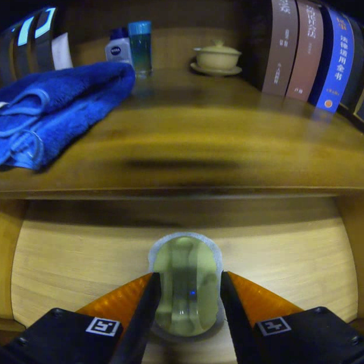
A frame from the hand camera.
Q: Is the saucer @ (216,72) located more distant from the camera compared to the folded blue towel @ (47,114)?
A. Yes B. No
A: A
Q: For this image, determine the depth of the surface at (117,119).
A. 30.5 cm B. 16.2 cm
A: B
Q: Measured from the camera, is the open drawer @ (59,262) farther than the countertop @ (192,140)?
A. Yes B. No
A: A
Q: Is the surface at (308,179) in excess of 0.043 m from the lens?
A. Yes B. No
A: A
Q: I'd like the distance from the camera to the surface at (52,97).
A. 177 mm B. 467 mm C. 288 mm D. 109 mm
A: D
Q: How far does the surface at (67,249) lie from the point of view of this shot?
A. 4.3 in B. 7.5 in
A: B
